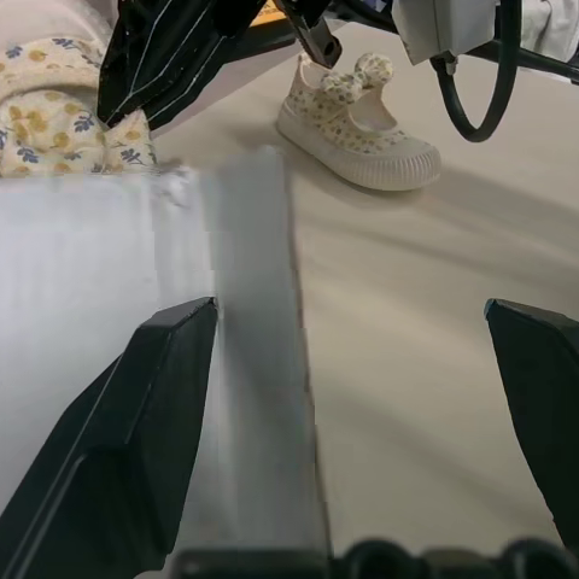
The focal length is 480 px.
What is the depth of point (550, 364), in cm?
7.7
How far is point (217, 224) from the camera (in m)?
0.110
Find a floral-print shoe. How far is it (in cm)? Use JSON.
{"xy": [334, 115], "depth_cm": 40.6}
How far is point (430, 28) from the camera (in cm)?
14.7
